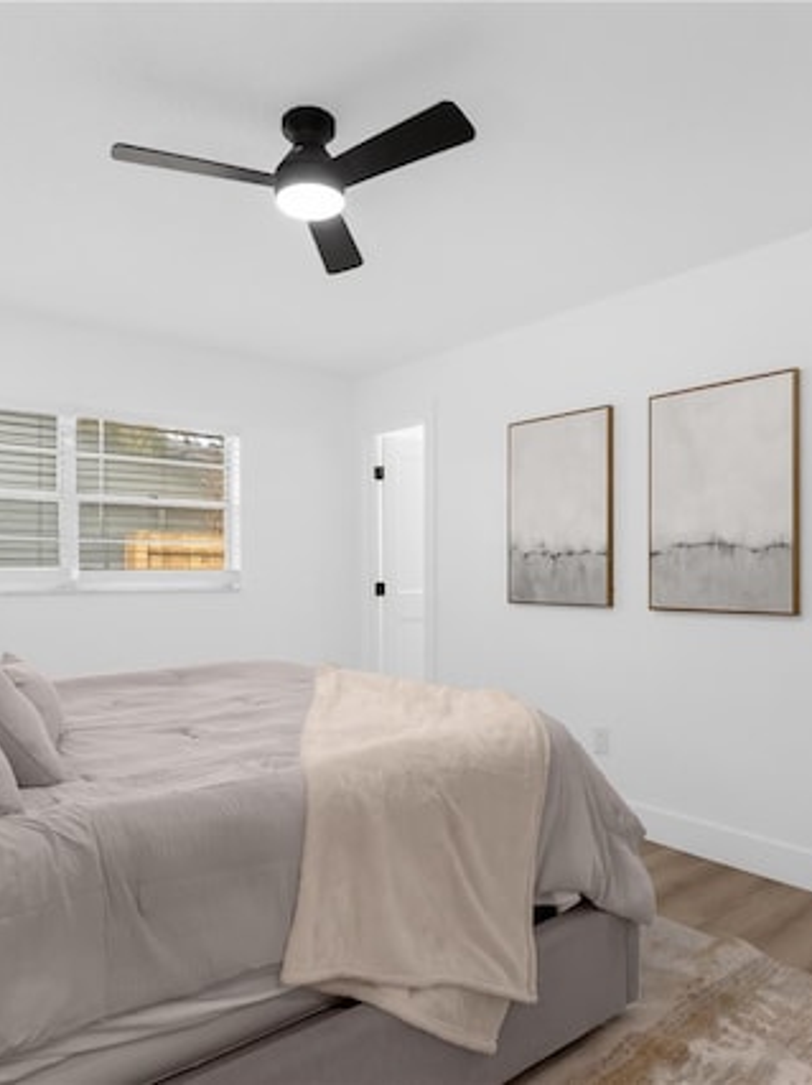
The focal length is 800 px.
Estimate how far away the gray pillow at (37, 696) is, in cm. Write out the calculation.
Endpoints: (4, 652), (63, 739)
Real size ~ 29.4 cm
Size in pixels = sqrt((63 - 4)**2 + (739 - 652)**2) = 105 px
Depth = focal length * real size / size in pixels = 800 * 29.4 / 105 = 224.0 cm
